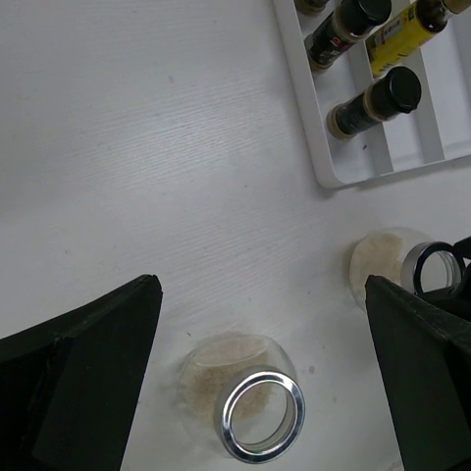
Is the closest approach of the TCP's axis to the yellow label located at 404,34 within 50mm? Write 1 for yes and 0 for no. 0
Along the direction of approach, how far does the yellow label located at 404,34 lie ahead of the tips (mm)? 307
How far are the tips of the gripper jaws from the slim bottle located at 424,19 (mm)? 329
What distance is the black-capped bottle located at 393,95 from the camera at (mm)? 333
Compute the lateral displacement of the black-capped bottle located at 393,95 from the center of the fingertips. Give it in mm. Positive means left. -108
